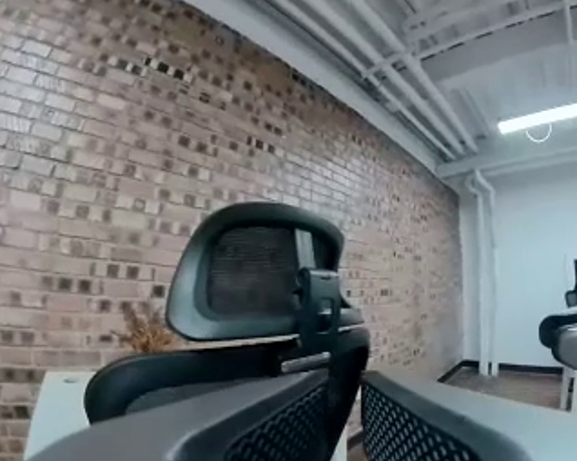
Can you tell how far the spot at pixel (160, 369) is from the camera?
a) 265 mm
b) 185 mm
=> a)
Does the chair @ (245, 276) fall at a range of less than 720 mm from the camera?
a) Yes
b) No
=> a)
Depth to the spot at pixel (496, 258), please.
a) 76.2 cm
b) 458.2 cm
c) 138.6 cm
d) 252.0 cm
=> d)
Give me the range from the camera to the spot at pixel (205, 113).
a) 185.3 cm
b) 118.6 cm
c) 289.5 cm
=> b)
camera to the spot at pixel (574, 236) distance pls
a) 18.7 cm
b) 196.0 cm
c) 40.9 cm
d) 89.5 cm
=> b)
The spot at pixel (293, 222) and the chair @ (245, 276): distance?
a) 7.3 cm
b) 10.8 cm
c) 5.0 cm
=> b)
